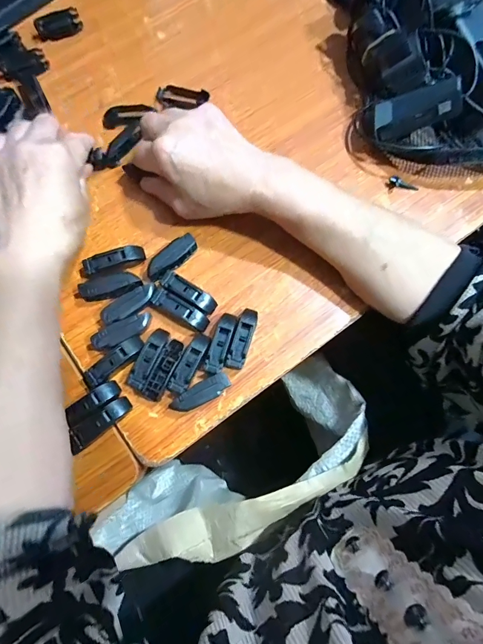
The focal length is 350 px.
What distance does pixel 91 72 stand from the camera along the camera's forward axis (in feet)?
1.279

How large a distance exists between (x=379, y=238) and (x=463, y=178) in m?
0.156

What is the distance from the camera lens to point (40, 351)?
26.0cm

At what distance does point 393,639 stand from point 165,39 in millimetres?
551

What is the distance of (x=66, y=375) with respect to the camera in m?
0.321

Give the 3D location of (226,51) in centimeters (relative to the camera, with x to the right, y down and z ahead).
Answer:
(-1.7, -30.5, 40.0)

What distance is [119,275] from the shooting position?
1.061 ft

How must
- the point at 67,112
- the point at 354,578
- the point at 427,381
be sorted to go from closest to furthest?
1. the point at 354,578
2. the point at 427,381
3. the point at 67,112

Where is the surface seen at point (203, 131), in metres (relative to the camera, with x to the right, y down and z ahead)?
(-0.031, -0.155, 0.288)

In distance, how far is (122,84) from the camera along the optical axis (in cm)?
38.7

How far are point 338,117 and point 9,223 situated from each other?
0.331 m

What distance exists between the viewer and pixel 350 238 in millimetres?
291

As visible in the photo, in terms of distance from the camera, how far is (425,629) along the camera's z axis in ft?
0.549

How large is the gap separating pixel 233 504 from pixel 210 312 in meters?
0.282

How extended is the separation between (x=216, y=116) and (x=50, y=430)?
28.0 cm

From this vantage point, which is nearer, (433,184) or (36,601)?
(36,601)

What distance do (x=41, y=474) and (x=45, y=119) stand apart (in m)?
0.284

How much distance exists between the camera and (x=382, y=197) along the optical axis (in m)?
0.356

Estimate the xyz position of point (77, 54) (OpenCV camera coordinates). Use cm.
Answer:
(-18.1, -29.6, 39.2)

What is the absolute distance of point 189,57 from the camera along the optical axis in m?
0.396

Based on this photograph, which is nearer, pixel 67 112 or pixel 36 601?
pixel 36 601

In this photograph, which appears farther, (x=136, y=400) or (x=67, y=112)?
(x=67, y=112)

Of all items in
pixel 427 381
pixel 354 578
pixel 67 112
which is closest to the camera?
pixel 354 578
